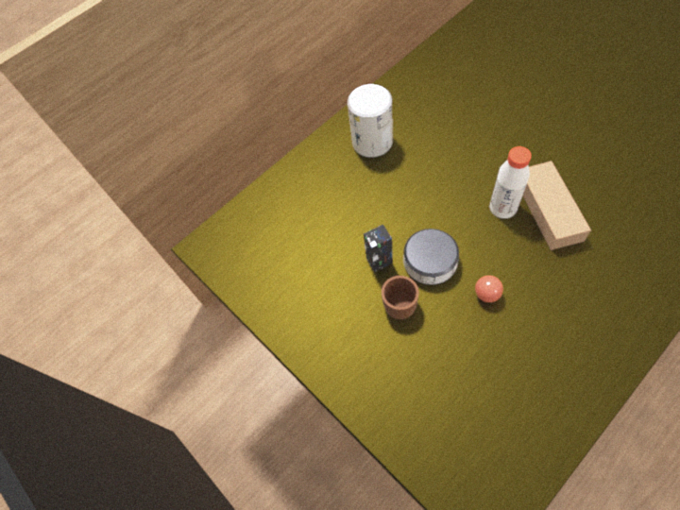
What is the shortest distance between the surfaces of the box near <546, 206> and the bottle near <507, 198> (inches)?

approx. 0.6 inches

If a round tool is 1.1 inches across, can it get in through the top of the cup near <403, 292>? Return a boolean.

true

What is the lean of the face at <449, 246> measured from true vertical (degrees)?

approx. 89 deg

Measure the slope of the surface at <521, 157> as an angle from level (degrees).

approx. 1 deg

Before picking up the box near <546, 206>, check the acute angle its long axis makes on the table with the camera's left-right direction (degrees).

approx. 77 deg

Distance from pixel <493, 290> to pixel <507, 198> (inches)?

approx. 6.0 inches

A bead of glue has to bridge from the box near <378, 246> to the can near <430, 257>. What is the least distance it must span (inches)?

approx. 0.7 inches

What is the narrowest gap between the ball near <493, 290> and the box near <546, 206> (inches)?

approx. 4.3 inches

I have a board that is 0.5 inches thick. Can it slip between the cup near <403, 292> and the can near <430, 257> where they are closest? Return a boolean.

true

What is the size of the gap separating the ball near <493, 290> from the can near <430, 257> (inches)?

approx. 1.5 inches

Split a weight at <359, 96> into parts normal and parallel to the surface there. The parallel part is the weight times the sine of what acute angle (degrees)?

approx. 0 deg

